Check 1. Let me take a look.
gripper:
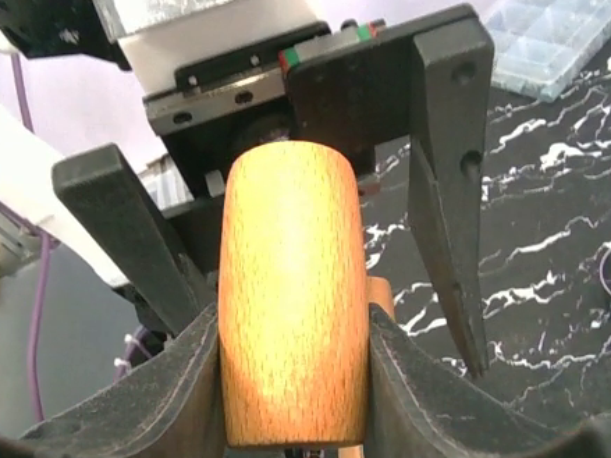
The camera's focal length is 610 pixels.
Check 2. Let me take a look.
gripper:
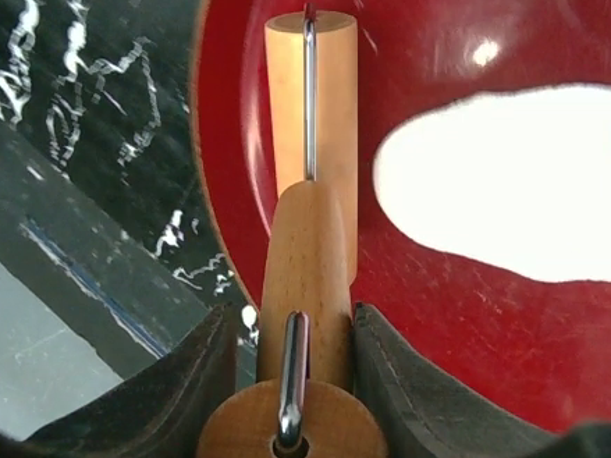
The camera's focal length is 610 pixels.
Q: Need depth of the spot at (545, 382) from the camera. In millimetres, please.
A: 269 mm.
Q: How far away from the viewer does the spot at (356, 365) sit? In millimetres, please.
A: 118 mm.
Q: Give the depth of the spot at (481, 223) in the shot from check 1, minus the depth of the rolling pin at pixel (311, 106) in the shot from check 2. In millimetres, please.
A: 398 mm.
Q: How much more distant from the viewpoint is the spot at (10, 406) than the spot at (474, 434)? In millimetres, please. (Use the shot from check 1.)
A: 614 mm.
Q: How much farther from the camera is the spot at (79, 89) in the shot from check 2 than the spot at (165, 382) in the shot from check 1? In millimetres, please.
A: 238 mm.
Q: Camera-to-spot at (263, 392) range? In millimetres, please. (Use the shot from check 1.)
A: 106 mm.
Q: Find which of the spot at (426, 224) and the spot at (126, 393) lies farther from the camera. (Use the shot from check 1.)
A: The spot at (426, 224).
